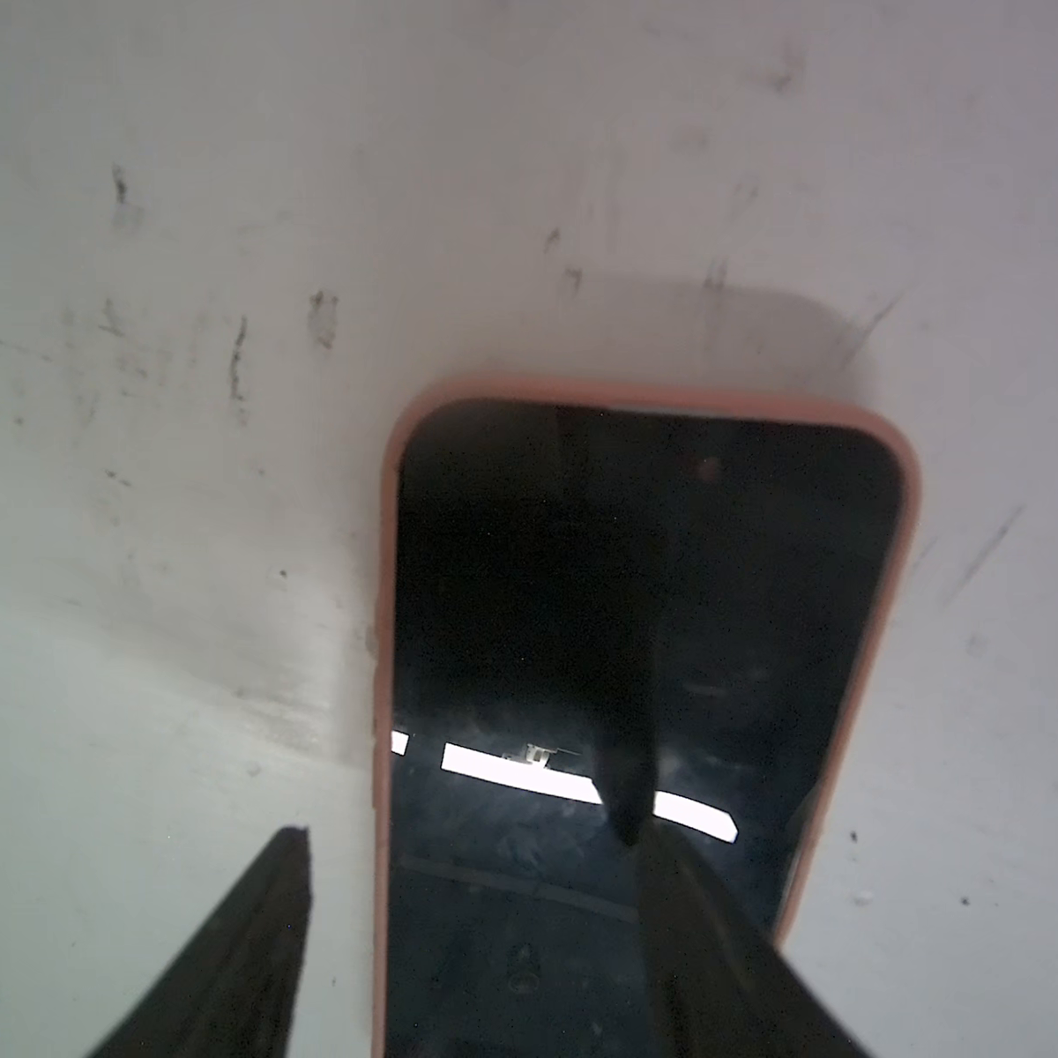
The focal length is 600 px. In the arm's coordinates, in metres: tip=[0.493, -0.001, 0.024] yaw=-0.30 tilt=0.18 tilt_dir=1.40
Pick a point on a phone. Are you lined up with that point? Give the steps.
Phone: at (646, 553)
Going straight down, the gripper lands at: (475, 833)
Offset right in the image ≈ 0.024 m
Offset up in the image ≈ 0.048 m
Image right, in the arm's axes = (cos(yaw), sin(yaw)) = (cos(-0.30), sin(-0.30)) = (0.955, -0.296)
Image up, in the arm's axes = (-sin(yaw), cos(yaw)) = (0.296, 0.955)
Move = offset right × image right + offset up × image up = 0.024 × (0.955, -0.296) + 0.048 × (0.296, 0.955) = (0.037, 0.039) m
Target = tip + move = (0.493, -0.001) + (0.037, 0.039) = (0.530, 0.038) m
Length of the move = √(0.037² + 0.039²) = 0.054 m
Lined up (within 0.02 m)? 0.054 ≥ 0.02, so no
